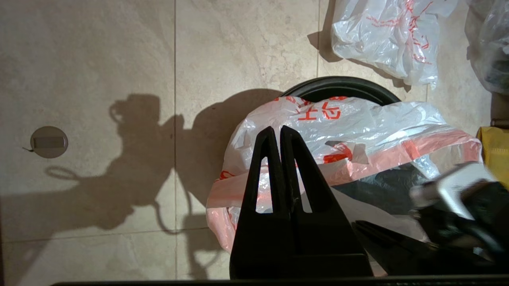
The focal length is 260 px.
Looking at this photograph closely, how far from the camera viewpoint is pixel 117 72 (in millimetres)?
484

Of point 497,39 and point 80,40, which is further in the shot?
point 497,39

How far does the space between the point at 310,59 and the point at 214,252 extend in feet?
1.529

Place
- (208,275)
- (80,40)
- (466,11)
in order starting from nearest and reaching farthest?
(80,40) → (208,275) → (466,11)

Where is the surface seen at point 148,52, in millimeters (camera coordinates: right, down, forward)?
(-204, -181, 492)

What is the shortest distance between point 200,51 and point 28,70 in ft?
0.986

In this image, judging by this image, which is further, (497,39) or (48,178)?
(497,39)

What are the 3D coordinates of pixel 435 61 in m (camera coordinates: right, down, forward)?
(0.382, -0.183, 0.545)

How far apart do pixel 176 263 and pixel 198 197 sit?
0.145 metres

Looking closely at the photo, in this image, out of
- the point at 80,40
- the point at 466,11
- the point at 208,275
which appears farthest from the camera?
the point at 466,11

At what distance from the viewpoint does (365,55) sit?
517 mm

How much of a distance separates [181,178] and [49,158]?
0.782ft

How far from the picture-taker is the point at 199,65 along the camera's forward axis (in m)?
0.516

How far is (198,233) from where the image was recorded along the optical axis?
0.541m

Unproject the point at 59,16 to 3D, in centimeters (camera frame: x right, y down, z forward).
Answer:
(-34.4, -23.2, 45.5)

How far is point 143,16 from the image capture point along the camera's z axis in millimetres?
484

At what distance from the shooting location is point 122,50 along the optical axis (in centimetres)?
48.2

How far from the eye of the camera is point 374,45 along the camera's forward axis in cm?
50.0

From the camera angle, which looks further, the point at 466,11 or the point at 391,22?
the point at 466,11

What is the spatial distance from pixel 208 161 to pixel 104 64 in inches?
10.49

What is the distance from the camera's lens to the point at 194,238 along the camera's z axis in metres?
0.540

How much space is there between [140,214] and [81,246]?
121 millimetres

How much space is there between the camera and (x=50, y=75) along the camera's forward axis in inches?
18.13
